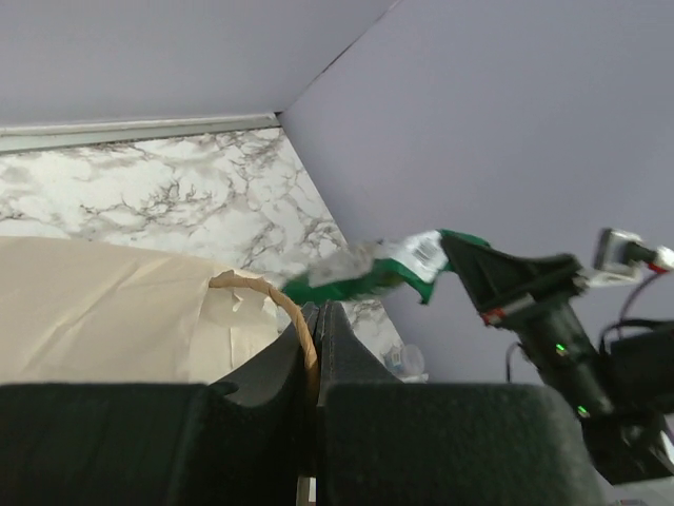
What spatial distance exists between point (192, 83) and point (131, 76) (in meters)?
0.109

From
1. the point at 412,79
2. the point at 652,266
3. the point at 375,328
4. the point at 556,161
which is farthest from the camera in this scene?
the point at 375,328

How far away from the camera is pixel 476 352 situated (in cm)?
85.5

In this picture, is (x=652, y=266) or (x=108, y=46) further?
(x=108, y=46)

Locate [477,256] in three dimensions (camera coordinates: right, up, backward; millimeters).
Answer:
(133, 2, -400)

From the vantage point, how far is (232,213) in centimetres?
67.7

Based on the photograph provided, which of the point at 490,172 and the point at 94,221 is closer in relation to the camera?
the point at 94,221

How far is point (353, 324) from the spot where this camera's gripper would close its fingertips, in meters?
0.651

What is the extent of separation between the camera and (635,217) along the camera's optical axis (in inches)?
25.36

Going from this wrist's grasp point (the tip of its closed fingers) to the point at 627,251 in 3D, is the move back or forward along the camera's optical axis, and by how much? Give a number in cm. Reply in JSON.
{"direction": "forward", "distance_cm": 21.3}

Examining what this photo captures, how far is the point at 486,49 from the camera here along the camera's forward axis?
2.222ft

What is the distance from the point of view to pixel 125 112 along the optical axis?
59.4cm

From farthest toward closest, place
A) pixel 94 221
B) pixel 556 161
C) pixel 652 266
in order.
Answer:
pixel 556 161, pixel 94 221, pixel 652 266

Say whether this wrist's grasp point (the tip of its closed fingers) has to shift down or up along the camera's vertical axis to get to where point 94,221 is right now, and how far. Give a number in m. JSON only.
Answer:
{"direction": "up", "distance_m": 0.064}

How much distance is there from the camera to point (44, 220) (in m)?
0.467

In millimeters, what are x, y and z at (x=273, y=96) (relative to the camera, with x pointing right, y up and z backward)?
(-134, 320, -812)

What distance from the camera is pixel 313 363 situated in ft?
0.295

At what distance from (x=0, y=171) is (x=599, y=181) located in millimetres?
819

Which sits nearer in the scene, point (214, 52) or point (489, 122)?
point (214, 52)

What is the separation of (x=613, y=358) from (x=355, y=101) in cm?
64.8

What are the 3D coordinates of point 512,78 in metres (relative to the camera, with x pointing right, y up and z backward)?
(0.281, 0.295, -0.672)

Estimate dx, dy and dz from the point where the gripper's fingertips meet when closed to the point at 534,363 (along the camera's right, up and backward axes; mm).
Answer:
(191, -80, -239)

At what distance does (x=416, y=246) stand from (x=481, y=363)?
21.70 inches

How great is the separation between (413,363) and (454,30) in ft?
1.959

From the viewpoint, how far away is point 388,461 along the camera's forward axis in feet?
0.096

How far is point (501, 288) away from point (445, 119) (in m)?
0.452

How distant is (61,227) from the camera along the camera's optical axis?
0.478 metres
